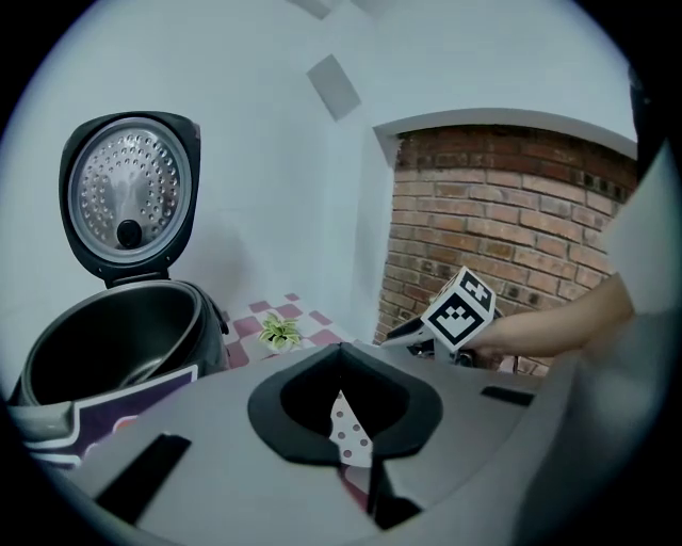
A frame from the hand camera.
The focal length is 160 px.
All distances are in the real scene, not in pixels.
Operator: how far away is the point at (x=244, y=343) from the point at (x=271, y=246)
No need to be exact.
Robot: 307 millimetres
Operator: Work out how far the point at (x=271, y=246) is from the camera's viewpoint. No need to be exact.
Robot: 507 millimetres
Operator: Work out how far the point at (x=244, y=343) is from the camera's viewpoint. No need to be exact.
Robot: 339 millimetres
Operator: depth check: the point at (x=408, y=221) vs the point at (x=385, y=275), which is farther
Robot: the point at (x=385, y=275)
